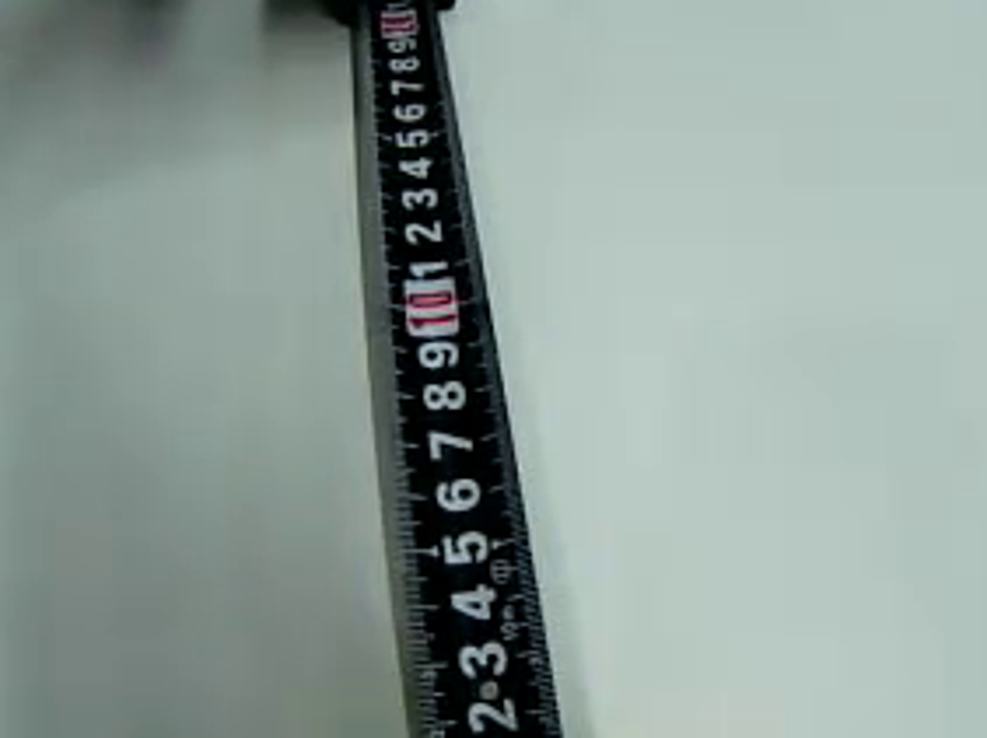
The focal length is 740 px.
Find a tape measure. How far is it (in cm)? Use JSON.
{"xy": [470, 603], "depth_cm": 12.0}
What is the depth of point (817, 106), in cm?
18.1
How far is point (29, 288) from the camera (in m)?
0.164
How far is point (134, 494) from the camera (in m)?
0.143
